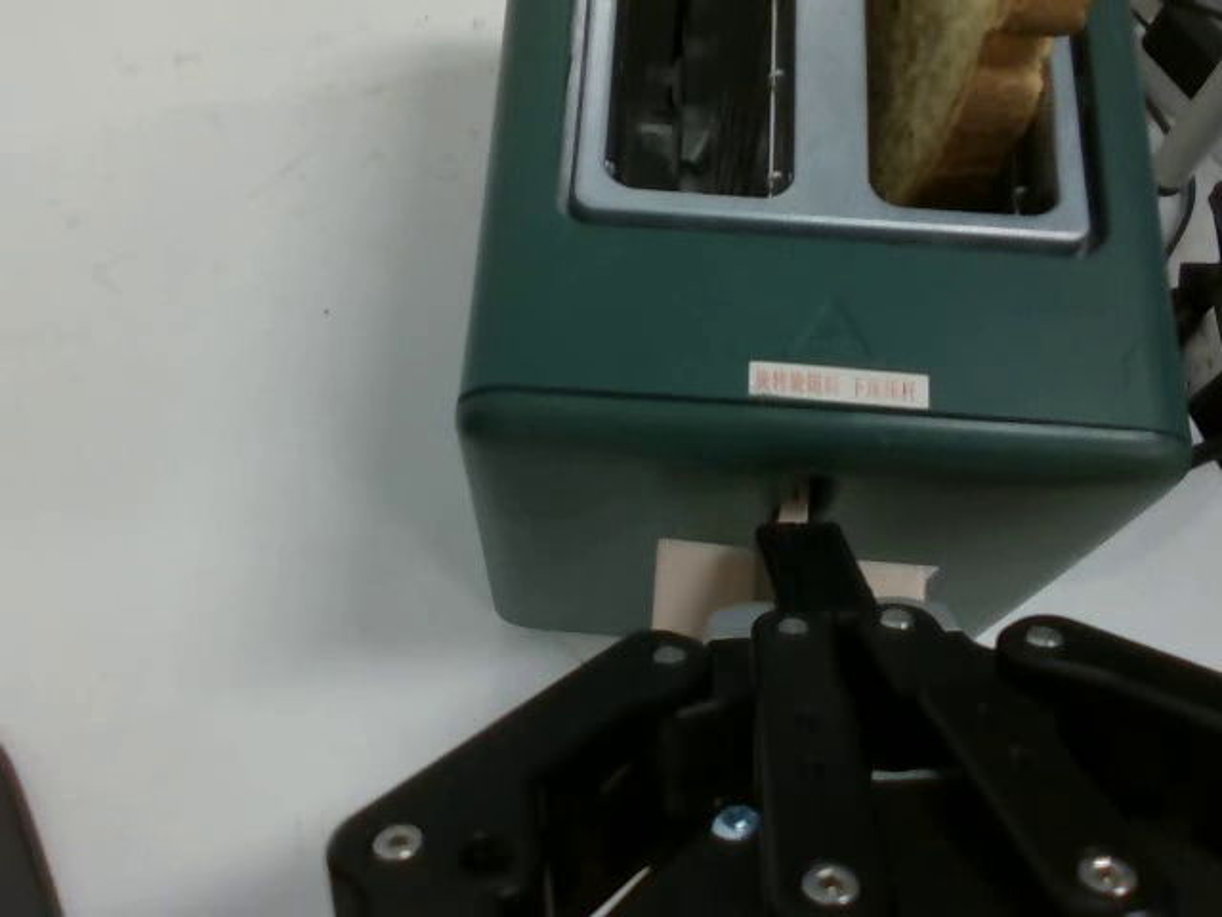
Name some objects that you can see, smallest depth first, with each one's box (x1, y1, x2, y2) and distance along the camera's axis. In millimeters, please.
green toaster: [458, 0, 1190, 634], 199 mm
bread slice: [869, 0, 1090, 208], 221 mm

